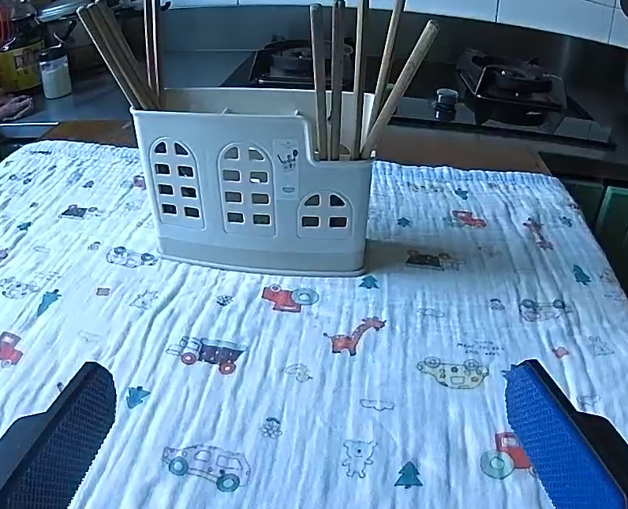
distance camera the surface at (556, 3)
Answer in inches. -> 39.6in
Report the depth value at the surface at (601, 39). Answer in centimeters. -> 103.6cm
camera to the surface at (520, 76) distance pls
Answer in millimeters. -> 886mm
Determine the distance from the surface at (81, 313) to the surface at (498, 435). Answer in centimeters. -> 33.0cm
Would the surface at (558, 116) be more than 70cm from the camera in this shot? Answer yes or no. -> yes
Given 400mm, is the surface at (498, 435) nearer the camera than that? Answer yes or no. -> yes
